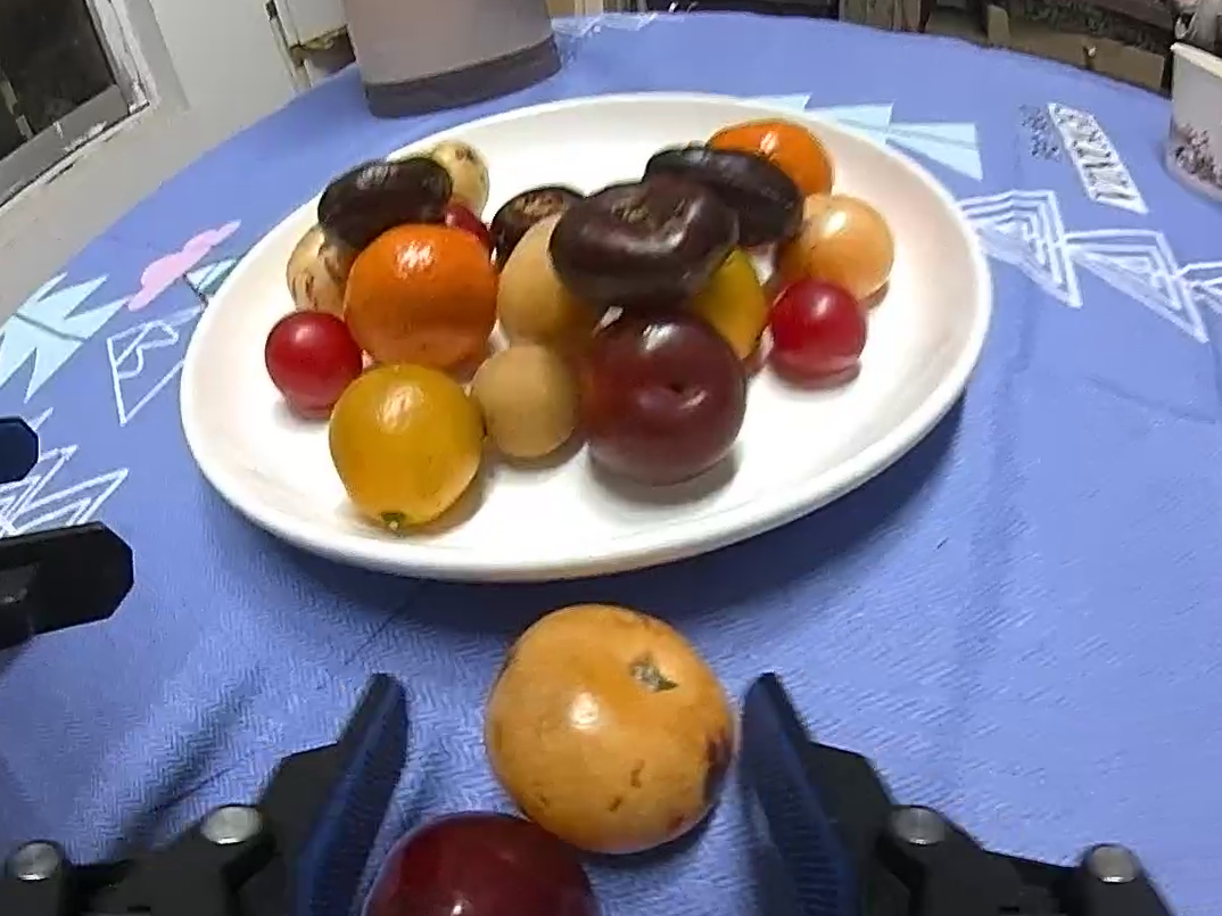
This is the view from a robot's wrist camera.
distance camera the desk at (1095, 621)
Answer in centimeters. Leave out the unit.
13.1
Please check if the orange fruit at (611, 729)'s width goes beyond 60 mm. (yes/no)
no
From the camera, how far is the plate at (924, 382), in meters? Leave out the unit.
0.149
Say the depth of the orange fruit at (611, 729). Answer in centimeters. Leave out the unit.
10.5
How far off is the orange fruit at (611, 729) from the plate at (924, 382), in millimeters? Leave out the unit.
110
